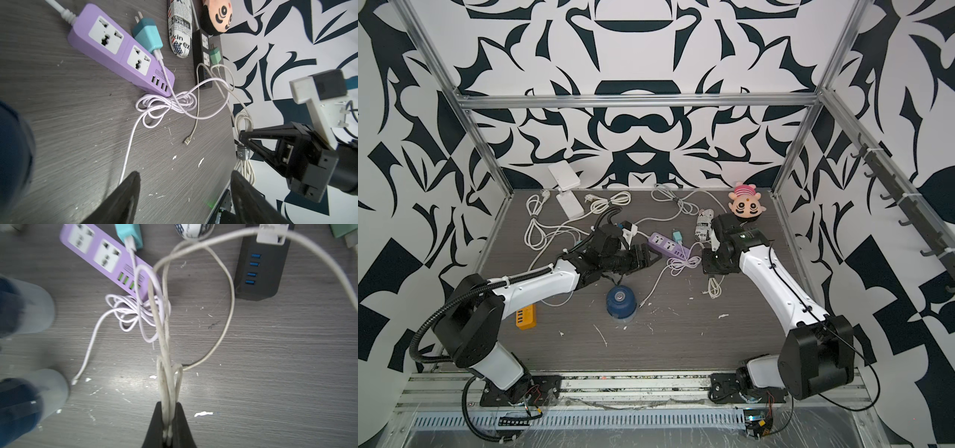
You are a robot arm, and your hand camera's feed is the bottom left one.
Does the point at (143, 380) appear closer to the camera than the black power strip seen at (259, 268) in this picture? No
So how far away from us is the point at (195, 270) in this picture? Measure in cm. 20.1 cm
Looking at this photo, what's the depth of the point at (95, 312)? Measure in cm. 23.6 cm
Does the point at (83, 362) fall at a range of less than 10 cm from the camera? No
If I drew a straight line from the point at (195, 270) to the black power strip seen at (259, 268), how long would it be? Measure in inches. 3.4 in
